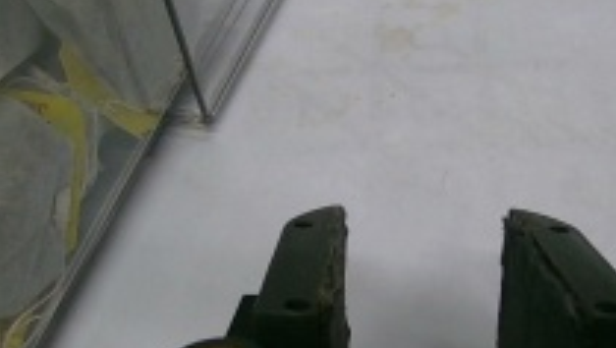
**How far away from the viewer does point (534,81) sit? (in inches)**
Around 6.3 in

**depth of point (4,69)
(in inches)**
Around 4.4 in

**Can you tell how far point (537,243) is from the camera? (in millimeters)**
Around 83 mm

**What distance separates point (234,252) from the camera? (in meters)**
Around 0.138 m

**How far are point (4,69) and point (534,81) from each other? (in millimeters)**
Around 117 mm

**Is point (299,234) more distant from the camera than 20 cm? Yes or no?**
No

